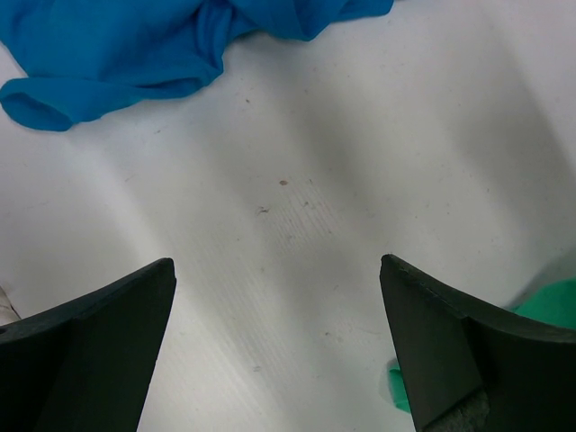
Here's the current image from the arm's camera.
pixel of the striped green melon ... Can't see any striped green melon
the surface at (x=339, y=170) depth from viewpoint (millimetres) ... 292
depth at the surface at (x=348, y=126) (millimetres) ... 296
